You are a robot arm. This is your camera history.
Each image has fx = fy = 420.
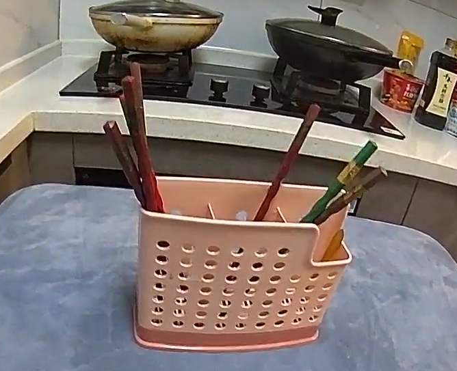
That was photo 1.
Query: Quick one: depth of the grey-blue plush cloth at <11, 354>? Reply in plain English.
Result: About 31.8 centimeters from the camera.
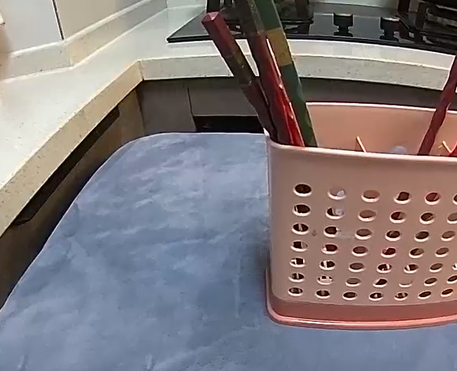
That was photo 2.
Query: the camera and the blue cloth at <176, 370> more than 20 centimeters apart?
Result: Yes
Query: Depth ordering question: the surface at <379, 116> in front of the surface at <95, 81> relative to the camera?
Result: Yes
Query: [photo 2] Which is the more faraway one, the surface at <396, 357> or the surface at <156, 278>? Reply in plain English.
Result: Farther: the surface at <156, 278>
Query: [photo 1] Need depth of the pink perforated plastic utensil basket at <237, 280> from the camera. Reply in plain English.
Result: Estimated at 33.4 centimeters.
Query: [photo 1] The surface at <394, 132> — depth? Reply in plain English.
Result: The depth is 91.8 centimeters.
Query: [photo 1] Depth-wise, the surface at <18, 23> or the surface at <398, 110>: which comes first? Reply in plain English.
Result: The surface at <18, 23> is the nearer one.
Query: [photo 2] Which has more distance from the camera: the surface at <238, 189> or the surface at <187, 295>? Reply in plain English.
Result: I think the surface at <238, 189>.
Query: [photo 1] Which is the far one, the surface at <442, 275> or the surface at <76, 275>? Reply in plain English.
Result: The surface at <442, 275> is farther.
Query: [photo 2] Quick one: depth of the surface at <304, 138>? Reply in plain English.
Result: Its depth is about 21.6 centimeters.
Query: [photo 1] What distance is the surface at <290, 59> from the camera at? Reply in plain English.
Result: I'd say 99.2 centimeters.
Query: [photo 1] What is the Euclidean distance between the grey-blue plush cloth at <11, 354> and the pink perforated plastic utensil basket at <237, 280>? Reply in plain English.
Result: Close to 21.4 centimeters.
